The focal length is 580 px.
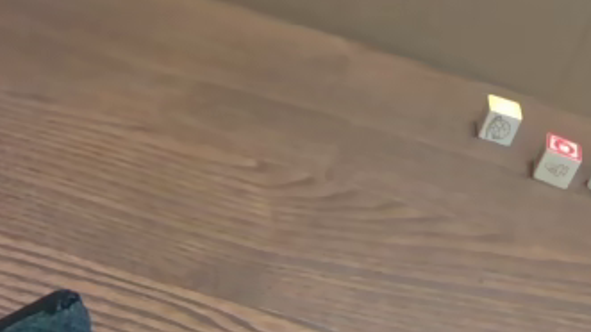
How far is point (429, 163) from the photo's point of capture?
0.45 metres

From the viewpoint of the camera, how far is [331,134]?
0.45m

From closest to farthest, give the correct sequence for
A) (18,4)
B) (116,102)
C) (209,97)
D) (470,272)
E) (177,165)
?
1. (470,272)
2. (177,165)
3. (116,102)
4. (209,97)
5. (18,4)

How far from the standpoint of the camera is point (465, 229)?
0.39 meters

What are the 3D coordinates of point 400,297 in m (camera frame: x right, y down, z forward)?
(0.061, 0.075, 0.332)

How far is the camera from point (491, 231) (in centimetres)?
39.5

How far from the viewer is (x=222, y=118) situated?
443mm

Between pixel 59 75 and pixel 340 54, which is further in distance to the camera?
pixel 340 54

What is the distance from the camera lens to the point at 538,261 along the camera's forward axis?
377 mm

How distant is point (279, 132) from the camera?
1.447 ft

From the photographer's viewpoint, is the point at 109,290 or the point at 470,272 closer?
the point at 109,290

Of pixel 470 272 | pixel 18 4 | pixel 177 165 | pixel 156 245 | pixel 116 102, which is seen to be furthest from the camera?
pixel 18 4

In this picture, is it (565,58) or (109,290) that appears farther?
(565,58)

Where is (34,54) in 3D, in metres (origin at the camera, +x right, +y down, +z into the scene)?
(-0.193, -0.085, 0.462)

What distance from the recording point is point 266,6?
61.9cm

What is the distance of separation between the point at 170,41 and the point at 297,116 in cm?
14.2

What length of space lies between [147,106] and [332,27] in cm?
24.9

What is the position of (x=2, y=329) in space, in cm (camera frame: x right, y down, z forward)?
(-3.8, 2.1, 8.5)

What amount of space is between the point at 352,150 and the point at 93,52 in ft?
0.72

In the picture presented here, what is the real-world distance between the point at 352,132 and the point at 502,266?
15.8 centimetres

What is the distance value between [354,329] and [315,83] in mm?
261

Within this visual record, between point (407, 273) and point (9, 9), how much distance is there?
1.297ft

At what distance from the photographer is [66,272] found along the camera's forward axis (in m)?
0.31
